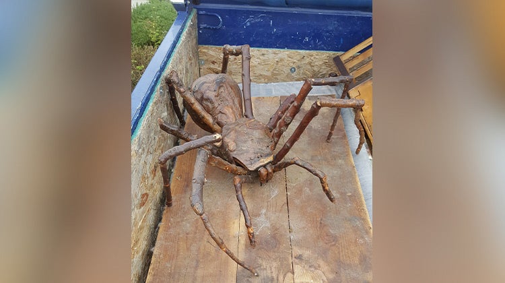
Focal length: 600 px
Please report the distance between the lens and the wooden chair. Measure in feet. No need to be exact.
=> 10 ft
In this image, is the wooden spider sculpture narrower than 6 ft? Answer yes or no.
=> yes
